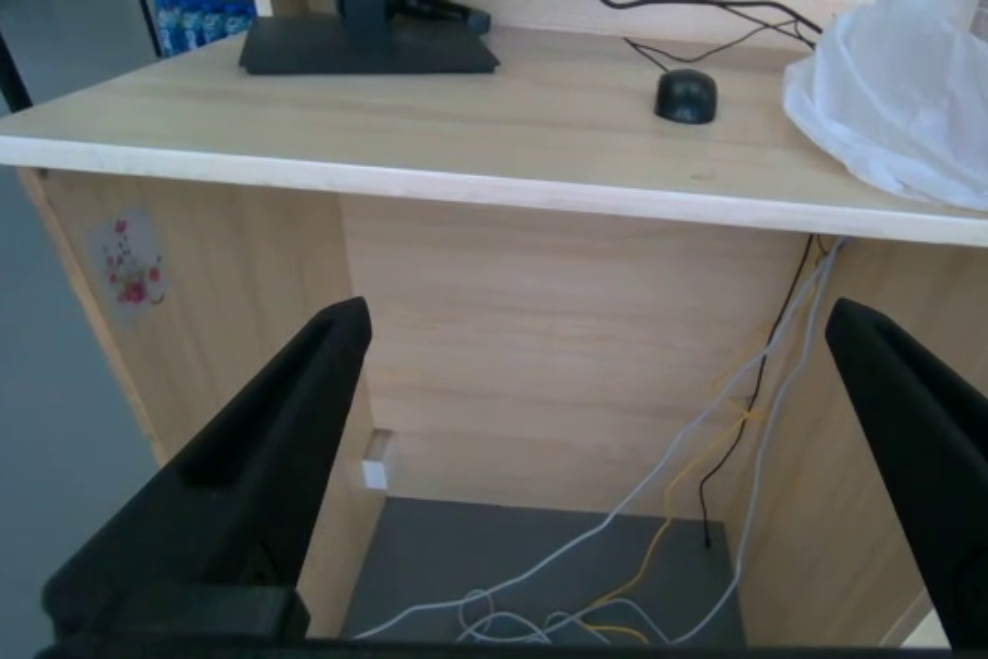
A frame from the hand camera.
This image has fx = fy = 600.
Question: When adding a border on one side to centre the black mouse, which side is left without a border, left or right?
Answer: Left.

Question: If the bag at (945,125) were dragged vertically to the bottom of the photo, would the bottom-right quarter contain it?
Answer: Yes.

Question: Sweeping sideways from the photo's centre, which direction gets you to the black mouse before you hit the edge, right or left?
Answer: Right.

